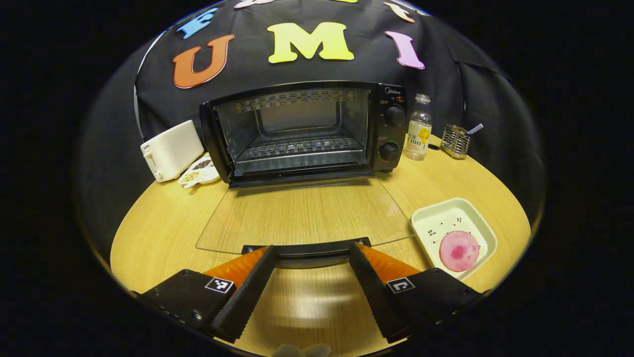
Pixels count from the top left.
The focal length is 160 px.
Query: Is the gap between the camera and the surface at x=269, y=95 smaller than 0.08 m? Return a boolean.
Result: False
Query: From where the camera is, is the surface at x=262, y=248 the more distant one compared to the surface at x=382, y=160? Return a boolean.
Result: False
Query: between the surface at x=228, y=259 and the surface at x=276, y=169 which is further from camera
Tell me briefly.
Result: The surface at x=276, y=169, by depth.
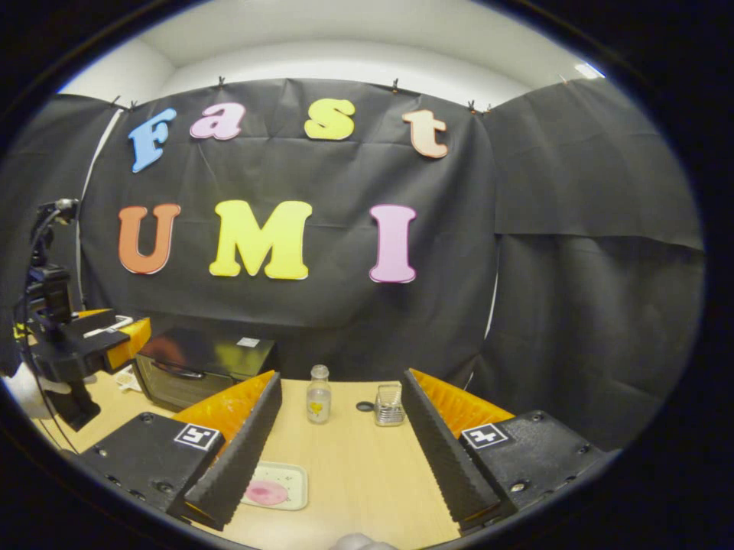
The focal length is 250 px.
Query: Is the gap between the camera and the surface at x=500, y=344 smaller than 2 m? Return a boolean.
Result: True
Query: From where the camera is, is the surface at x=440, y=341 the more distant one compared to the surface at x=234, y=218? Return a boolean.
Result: True
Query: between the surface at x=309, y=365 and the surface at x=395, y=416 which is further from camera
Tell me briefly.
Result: The surface at x=309, y=365, by depth.
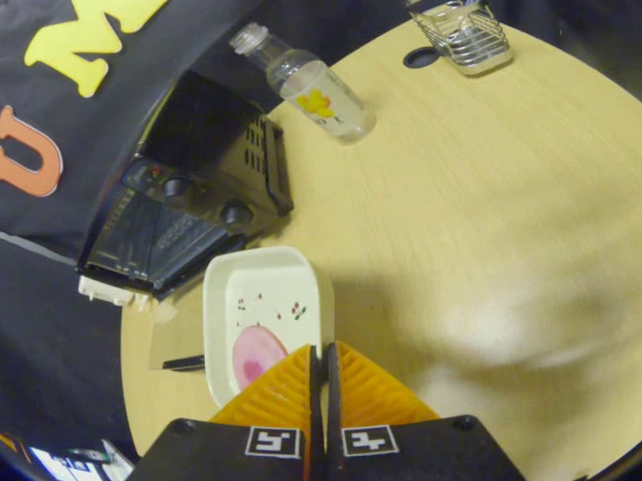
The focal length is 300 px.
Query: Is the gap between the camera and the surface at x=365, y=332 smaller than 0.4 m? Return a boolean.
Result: True
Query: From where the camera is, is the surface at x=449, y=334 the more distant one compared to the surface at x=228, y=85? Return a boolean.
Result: False
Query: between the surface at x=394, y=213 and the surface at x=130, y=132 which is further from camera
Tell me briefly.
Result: The surface at x=130, y=132, by depth.
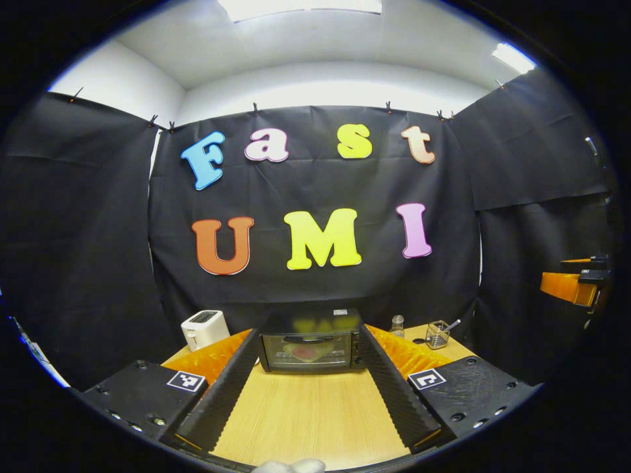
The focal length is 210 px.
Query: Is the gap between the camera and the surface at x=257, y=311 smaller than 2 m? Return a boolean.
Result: True
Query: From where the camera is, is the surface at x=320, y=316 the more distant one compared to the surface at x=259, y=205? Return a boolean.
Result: False
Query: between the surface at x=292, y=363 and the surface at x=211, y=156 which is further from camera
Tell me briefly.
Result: The surface at x=211, y=156, by depth.
